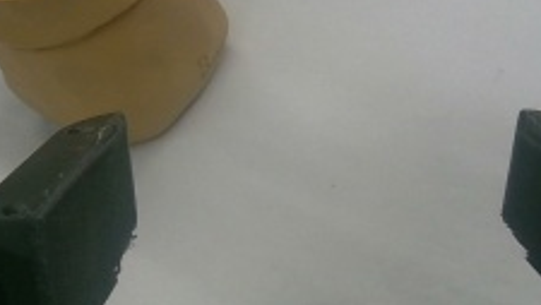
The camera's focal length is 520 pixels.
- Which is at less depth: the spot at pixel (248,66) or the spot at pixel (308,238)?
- the spot at pixel (308,238)
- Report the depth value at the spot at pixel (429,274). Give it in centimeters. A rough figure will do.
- 16cm
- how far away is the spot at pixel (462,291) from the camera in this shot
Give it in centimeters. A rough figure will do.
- 16cm
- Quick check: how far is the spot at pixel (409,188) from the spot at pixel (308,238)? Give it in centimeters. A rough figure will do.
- 4cm
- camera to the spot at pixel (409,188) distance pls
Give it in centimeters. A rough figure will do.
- 18cm
